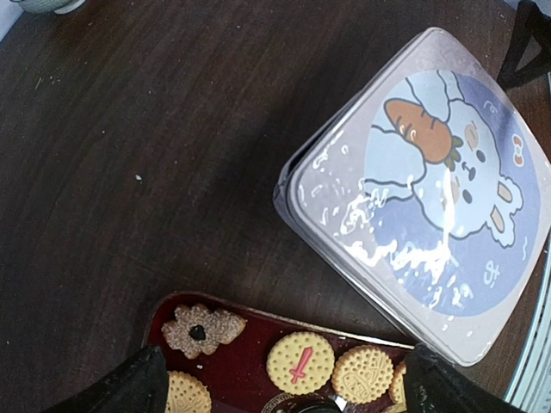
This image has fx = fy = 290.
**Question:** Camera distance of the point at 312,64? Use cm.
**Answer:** 22.6 centimetres

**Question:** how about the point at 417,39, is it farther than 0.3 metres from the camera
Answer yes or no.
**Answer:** No

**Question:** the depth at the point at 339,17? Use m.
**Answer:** 0.238 metres

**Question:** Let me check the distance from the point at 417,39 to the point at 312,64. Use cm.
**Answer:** 9.3 centimetres

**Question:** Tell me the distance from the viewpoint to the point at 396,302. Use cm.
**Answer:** 14.2 centimetres

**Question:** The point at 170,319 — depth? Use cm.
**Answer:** 17.8 centimetres

